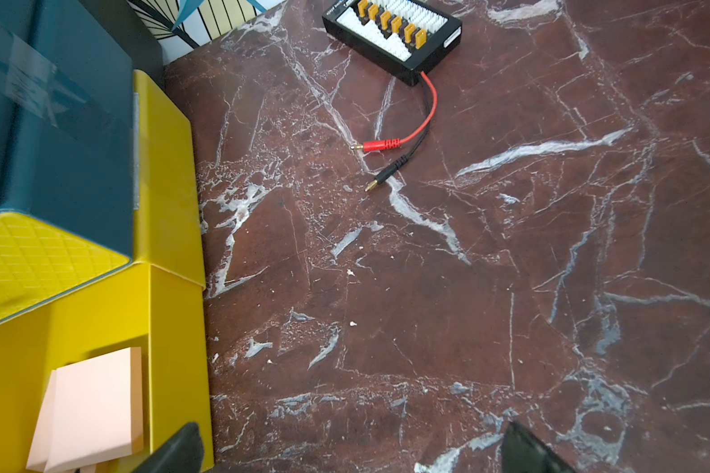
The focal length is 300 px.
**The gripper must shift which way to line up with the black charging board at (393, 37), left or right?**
Right.

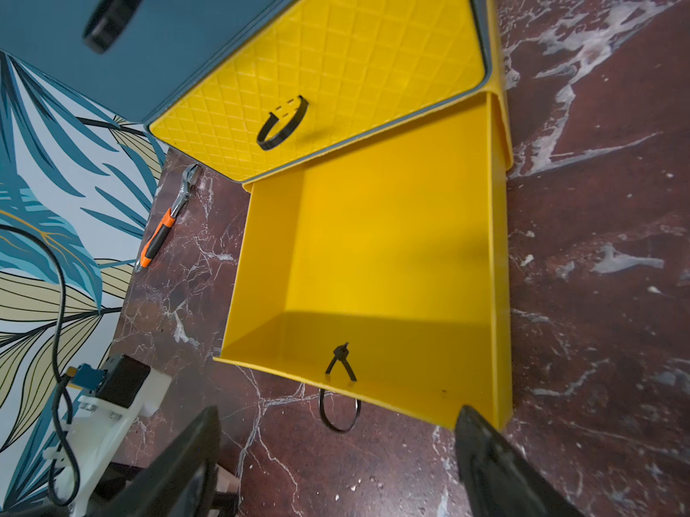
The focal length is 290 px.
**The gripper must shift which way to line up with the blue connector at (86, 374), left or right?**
Left.

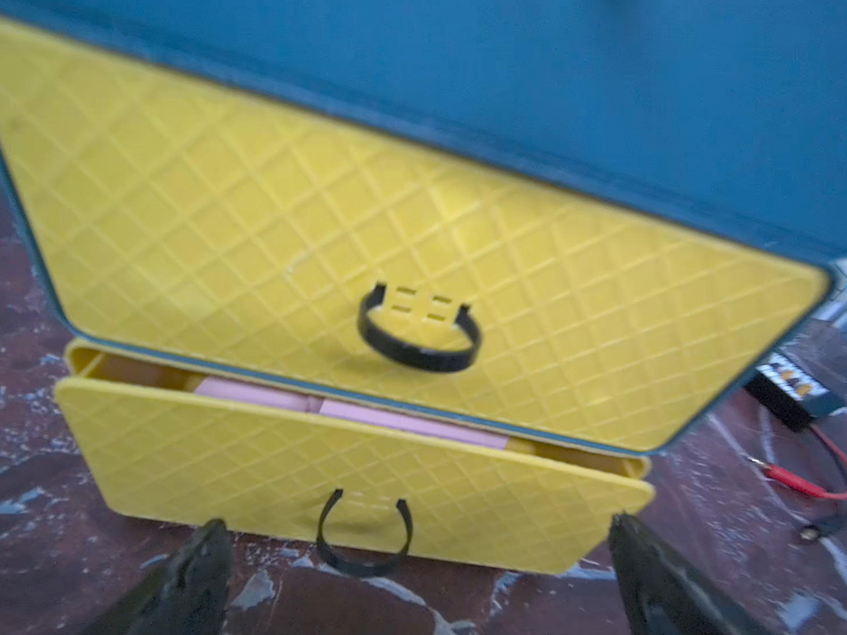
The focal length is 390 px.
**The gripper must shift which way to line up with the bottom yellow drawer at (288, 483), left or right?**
Left.

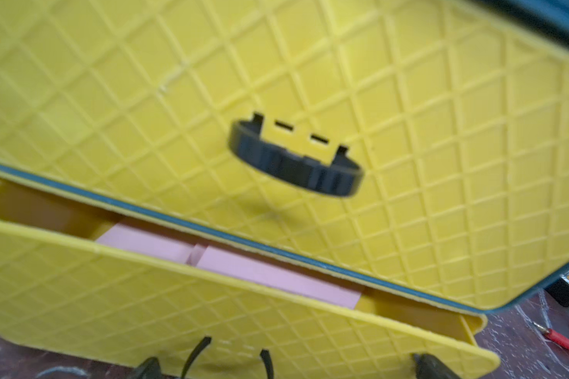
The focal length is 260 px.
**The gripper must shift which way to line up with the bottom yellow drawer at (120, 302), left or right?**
Left.

